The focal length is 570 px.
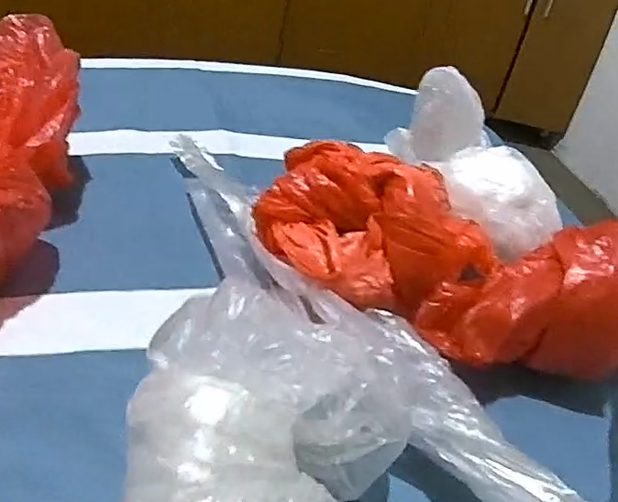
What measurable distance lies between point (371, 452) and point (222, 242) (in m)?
0.127

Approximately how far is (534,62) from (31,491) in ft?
6.861

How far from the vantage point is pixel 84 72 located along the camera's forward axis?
363mm

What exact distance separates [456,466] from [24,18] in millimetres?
235

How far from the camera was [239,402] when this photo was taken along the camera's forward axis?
4.19 inches

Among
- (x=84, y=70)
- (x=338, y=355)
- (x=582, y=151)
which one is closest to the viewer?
(x=338, y=355)

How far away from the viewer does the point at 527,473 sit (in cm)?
13.7

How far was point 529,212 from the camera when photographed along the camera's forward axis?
0.236 meters

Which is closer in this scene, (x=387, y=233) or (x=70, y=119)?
(x=387, y=233)

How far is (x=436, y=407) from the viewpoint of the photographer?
148mm

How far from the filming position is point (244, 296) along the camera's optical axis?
131 millimetres

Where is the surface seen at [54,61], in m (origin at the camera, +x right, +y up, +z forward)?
(-0.100, 0.083, 0.207)

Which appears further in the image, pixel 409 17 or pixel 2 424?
pixel 409 17

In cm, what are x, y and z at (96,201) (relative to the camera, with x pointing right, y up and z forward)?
(-9.2, 2.5, 23.8)

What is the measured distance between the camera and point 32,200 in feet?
0.573

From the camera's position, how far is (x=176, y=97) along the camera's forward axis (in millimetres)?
350

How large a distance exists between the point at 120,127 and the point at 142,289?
141 mm

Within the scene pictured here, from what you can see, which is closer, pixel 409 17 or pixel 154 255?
pixel 154 255

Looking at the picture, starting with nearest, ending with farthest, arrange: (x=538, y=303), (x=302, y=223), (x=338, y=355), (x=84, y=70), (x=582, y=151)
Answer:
1. (x=338, y=355)
2. (x=538, y=303)
3. (x=302, y=223)
4. (x=84, y=70)
5. (x=582, y=151)

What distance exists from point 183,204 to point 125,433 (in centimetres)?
12.5

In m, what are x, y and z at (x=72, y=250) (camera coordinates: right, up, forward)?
(-0.091, 0.003, 0.208)

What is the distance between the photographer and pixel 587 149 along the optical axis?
1.978 meters
